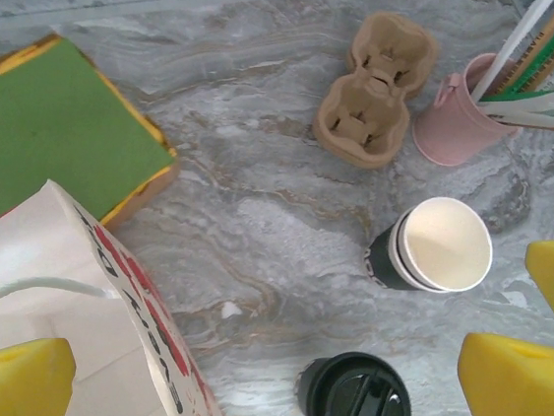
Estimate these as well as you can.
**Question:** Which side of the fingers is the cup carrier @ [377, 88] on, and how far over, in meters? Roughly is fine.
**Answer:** 0.14 m to the right

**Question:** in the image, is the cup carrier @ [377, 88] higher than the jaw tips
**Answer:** Yes

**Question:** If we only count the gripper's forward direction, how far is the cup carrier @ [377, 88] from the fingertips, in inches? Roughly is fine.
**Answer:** Roughly 17 in

